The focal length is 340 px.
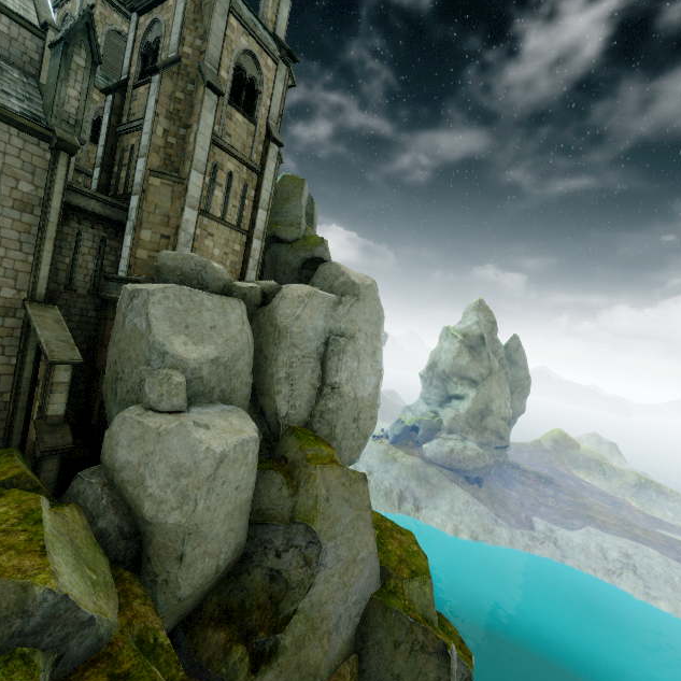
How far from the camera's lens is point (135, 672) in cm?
726

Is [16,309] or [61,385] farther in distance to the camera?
[16,309]

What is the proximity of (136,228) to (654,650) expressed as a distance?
53.1 meters

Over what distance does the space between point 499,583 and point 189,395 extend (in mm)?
41276

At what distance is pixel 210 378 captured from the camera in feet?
42.2

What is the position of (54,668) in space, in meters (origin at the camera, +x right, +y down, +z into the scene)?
(-5.55, 6.37, 6.66)

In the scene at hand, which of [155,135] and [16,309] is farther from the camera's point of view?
[155,135]

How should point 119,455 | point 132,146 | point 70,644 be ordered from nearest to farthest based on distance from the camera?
1. point 70,644
2. point 119,455
3. point 132,146

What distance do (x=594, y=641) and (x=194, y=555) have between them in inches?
1625

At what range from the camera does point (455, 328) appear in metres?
64.7

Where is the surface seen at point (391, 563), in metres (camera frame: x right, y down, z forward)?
(2.23, 9.78, 15.07)

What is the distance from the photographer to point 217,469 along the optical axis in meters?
10.3

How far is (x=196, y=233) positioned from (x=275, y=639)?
54.4ft

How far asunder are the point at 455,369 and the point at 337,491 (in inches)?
2013

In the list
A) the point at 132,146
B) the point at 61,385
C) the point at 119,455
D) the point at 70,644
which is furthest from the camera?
the point at 132,146

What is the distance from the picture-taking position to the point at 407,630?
13.0 meters

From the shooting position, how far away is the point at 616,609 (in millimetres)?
35804

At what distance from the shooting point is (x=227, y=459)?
10.6 metres

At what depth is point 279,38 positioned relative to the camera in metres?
19.0

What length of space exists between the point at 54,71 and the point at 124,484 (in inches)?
600

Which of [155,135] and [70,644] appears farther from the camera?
[155,135]

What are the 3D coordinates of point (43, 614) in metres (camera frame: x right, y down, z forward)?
(-5.33, 4.93, 6.17)

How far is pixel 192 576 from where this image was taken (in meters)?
10.2
